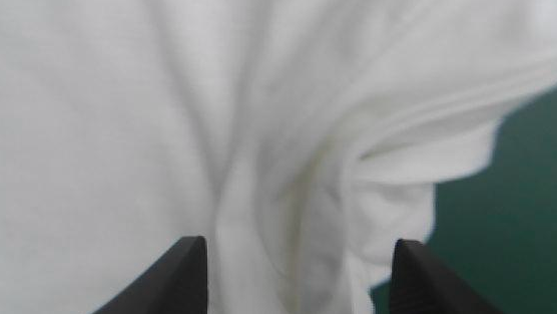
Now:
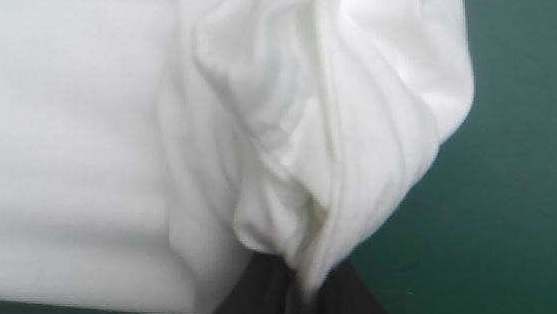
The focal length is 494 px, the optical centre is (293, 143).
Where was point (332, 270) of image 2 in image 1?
on the gripper
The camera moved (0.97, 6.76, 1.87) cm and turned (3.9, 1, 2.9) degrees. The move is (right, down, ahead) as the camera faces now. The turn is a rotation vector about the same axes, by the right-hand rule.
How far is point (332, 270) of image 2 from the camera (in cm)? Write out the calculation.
In image 1: it moves with the camera, so can't triangulate
Depth ≈ 10.1 cm
